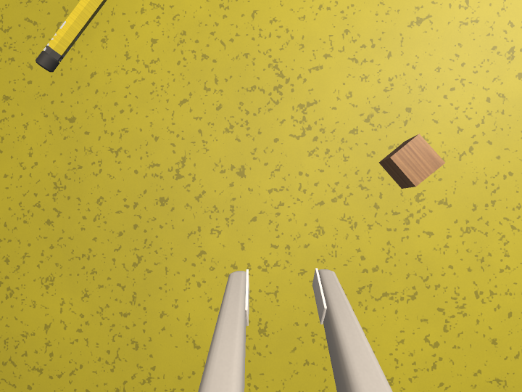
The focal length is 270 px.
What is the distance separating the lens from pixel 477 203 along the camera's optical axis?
0.154 metres

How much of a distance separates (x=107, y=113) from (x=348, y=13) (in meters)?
0.164

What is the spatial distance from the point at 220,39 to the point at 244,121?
0.055m

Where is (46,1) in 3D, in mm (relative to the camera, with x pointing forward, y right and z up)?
(180, -145, 131)

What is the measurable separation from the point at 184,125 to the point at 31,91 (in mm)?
108

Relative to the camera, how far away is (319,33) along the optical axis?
0.165 meters

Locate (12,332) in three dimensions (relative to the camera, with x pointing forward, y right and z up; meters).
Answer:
(0.173, -0.162, -0.089)

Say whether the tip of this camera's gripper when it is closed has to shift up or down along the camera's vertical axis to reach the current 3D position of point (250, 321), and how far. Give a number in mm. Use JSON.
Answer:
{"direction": "down", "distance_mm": 41}

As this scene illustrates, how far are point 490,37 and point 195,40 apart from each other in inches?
6.97

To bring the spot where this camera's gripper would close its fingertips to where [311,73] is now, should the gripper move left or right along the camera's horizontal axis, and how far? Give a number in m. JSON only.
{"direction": "right", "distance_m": 0.022}

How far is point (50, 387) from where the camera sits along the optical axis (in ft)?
0.557

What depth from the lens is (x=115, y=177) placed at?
172 mm

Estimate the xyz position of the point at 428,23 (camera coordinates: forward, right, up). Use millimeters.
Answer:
(160, 101, 103)

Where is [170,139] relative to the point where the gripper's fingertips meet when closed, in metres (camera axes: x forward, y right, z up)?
(0.053, -0.066, 0.071)

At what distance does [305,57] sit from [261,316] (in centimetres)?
16.1

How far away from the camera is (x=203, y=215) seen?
6.55 inches

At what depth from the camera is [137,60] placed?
0.173 meters

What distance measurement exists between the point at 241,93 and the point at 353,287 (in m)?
0.136

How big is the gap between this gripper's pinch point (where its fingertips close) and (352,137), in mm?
96

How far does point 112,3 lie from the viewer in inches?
6.93

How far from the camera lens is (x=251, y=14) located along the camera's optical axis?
0.553ft

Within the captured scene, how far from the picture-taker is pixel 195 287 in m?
0.165
